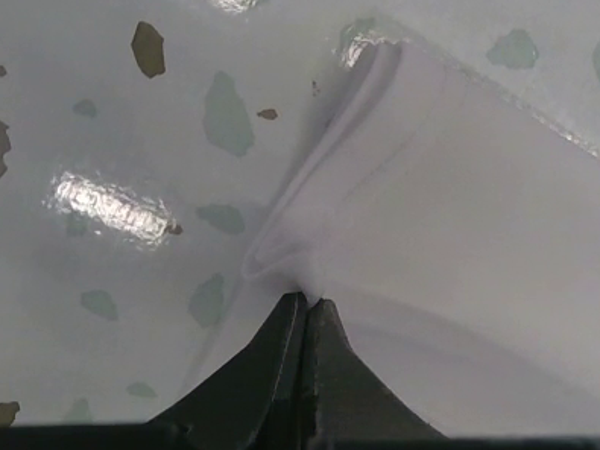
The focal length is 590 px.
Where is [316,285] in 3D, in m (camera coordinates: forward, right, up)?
(0.174, 0.005, -0.017)

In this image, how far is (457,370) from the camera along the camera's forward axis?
0.608ft

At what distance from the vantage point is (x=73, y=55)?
15.5 centimetres

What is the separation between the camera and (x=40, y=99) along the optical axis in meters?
0.16

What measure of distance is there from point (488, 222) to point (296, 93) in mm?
66

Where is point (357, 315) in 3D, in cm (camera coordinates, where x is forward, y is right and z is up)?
(17.7, 1.7, -2.7)

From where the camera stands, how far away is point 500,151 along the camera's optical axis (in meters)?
0.17

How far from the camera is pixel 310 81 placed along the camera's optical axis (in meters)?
0.16

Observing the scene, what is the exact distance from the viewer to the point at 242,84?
159 millimetres

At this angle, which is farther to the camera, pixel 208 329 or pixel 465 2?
pixel 208 329

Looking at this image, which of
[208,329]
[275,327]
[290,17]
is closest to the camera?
[275,327]

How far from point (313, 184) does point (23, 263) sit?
3.31 inches

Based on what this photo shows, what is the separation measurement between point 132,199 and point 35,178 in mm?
26

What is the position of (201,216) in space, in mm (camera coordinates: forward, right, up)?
(168, -27, 2)

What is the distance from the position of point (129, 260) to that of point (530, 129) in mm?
120

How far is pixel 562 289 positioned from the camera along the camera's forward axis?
0.579ft

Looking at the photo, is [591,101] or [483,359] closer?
[591,101]

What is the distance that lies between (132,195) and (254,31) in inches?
2.18

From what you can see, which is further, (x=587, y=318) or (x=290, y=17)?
(x=587, y=318)

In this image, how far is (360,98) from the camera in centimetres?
16.0

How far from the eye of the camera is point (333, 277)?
173 millimetres

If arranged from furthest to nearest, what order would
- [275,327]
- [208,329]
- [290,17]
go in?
1. [208,329]
2. [290,17]
3. [275,327]

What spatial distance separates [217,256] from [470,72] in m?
0.09
